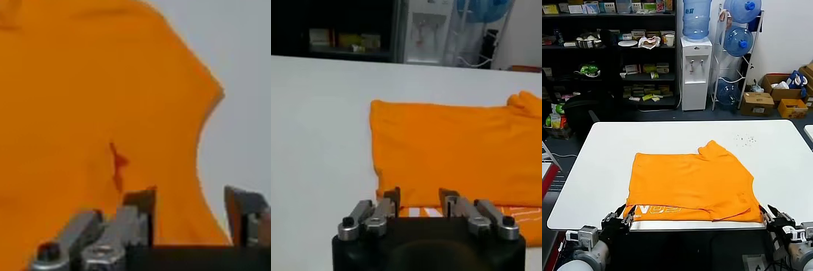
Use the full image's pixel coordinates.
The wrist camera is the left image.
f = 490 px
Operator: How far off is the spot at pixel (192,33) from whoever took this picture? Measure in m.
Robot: approximately 0.458 m
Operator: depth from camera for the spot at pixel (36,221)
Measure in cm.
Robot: approximately 31.1 cm
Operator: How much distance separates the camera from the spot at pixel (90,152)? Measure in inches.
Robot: approximately 13.8 in
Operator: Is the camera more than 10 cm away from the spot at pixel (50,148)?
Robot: yes
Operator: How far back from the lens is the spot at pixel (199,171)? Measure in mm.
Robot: approximately 335 mm
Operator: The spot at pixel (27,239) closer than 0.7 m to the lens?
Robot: yes
